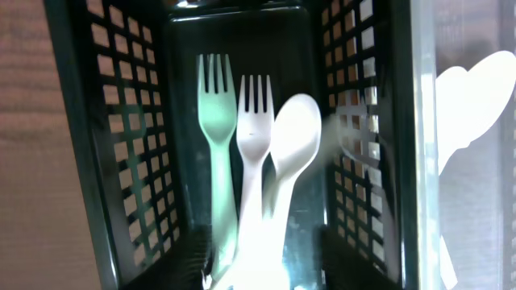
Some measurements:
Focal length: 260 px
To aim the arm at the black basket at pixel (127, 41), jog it 2.5 inches left and 2.4 inches up.
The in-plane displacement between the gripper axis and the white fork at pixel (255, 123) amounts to 0.1 inches left and 0.4 inches up.
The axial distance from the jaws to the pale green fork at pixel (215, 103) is 3.7 inches.
